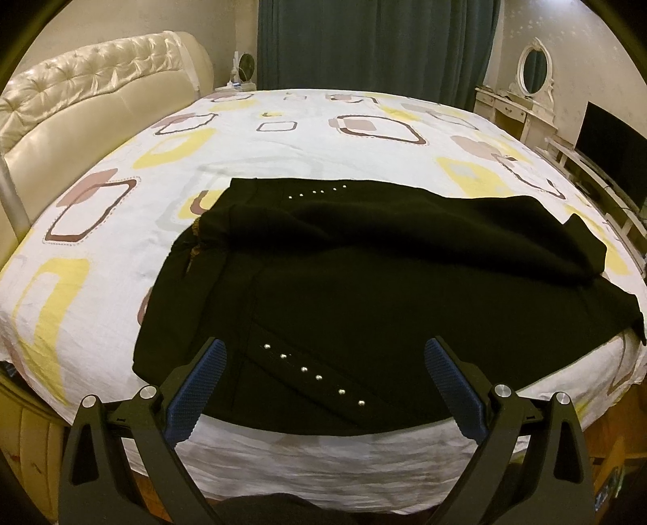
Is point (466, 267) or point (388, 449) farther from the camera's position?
point (466, 267)

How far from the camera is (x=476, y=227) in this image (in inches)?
9.62

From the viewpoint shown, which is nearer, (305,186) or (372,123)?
(305,186)

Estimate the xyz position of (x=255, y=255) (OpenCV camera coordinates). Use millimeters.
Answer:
(-70, -15, 238)

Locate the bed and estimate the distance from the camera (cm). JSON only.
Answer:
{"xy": [282, 145], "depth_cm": 46.8}

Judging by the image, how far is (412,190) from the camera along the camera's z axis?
0.327 m

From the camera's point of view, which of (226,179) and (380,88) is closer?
(226,179)

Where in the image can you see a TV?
(614, 156)

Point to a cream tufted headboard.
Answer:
(92, 105)

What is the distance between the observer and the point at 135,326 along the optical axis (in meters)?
0.183

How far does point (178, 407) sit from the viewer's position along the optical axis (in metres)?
0.062

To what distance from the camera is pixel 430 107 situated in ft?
3.480

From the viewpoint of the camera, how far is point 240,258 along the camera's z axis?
234mm

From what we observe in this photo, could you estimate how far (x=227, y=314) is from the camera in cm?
19.0

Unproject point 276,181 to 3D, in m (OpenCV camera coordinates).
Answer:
(-0.072, -0.129, 0.340)

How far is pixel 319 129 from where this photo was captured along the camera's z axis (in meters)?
0.556

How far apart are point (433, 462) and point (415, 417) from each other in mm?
42

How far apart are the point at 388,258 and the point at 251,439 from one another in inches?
7.88

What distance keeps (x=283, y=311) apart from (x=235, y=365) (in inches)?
2.27

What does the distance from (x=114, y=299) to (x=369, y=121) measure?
0.750m
